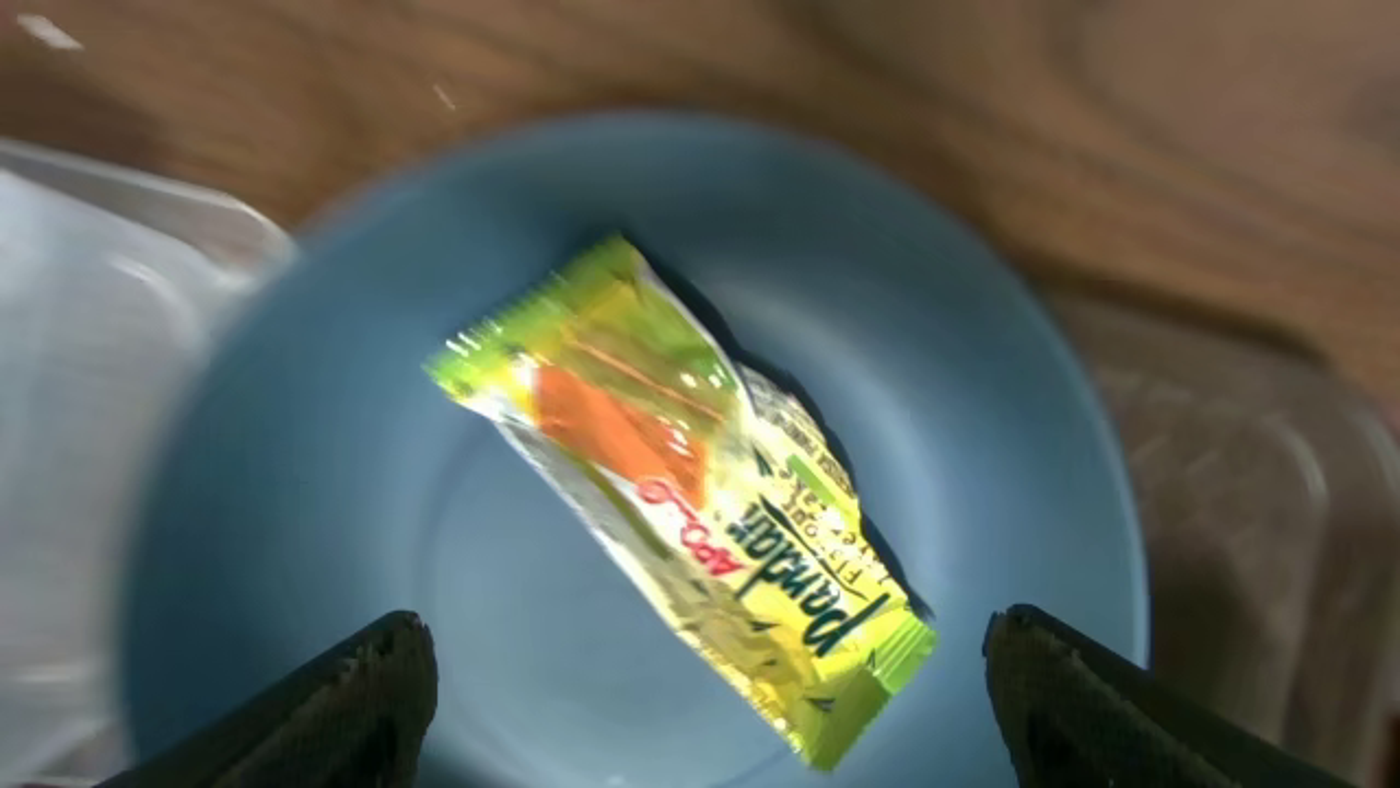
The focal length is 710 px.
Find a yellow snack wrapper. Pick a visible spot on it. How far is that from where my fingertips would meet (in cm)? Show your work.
Where the fingertips would meet: pixel (698, 647), depth ~ 9.5 cm
Yellow snack wrapper: pixel (672, 445), depth ~ 16.9 cm
Forward = object depth - fingertip depth = 16.9 - 9.5 = 7.4 cm
Right of the fingertips ~ -0.7 cm
Down from the fingertips ~ -2.2 cm
Straight-line distance = sqrt(forward**2 + right**2 + down**2) = sqrt(7.4**2 + (-0.7)**2 + (-2.2)**2) = 7.8 cm
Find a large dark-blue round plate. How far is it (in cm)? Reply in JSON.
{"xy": [346, 504], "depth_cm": 17.0}
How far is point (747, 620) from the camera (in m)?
0.172
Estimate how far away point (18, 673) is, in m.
0.168
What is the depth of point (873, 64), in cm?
19.8
